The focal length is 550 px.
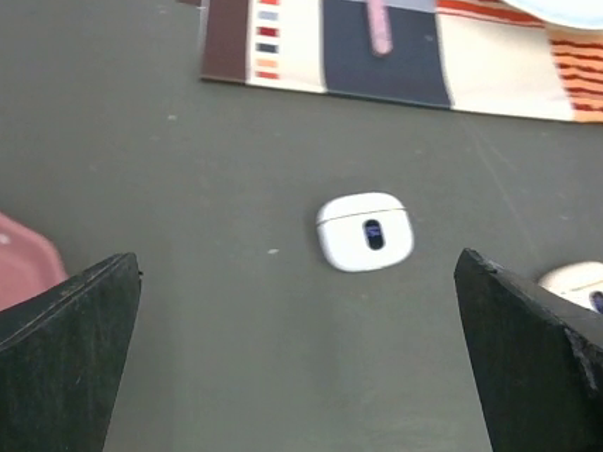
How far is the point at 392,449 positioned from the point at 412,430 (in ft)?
0.051

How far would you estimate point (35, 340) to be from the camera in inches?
3.60

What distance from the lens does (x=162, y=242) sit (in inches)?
12.39

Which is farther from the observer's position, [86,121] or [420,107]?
[420,107]

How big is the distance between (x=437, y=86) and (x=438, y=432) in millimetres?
228

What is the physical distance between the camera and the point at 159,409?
0.935 ft

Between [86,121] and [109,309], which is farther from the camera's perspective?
[86,121]

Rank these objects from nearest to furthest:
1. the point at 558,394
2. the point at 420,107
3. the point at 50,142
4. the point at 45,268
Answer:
the point at 558,394 → the point at 45,268 → the point at 50,142 → the point at 420,107

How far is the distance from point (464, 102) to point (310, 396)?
0.228 meters

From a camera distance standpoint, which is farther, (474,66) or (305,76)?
(474,66)

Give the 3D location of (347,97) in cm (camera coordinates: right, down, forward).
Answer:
(3.1, -8.8, 37.3)

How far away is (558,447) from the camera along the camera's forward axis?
0.309ft

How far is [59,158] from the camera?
0.320m

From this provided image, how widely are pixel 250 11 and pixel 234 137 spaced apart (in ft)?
0.335

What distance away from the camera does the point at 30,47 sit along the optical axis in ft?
1.118

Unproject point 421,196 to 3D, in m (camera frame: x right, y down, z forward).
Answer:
(0.078, -0.020, 0.359)

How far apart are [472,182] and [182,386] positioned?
224 millimetres

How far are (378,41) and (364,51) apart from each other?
1.2cm

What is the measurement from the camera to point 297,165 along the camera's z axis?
1.143ft

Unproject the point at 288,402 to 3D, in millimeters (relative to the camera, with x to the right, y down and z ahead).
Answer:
(-7, 94, 299)

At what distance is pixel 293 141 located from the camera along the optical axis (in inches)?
13.94

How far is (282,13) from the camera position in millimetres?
387

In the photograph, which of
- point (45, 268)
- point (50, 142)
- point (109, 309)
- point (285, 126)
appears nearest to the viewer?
point (109, 309)
